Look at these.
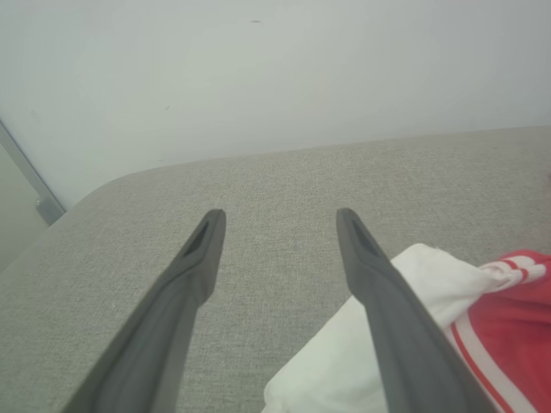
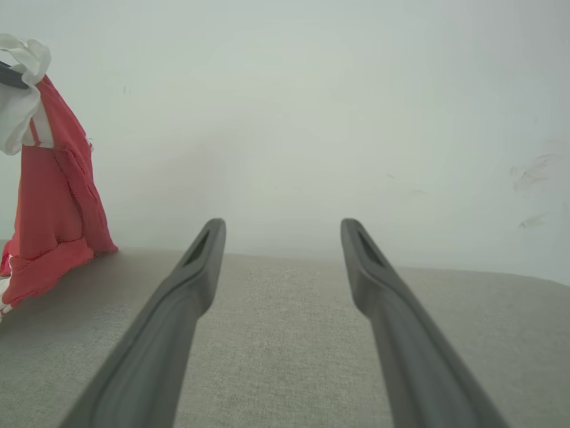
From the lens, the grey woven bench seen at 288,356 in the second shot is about 25.8 centimeters away.
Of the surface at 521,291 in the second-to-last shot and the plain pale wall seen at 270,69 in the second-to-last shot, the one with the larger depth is the plain pale wall seen at 270,69 in the second-to-last shot.
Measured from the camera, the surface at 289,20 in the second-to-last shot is 43.6 centimeters away.
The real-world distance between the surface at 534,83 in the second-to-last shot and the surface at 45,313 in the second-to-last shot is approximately 73.5 centimeters.
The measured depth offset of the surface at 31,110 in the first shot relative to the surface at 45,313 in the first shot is 36.0 centimeters.
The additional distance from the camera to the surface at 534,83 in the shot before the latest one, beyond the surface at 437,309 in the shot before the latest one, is 30.6 centimeters.
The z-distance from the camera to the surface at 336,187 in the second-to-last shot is 28.9 centimeters.
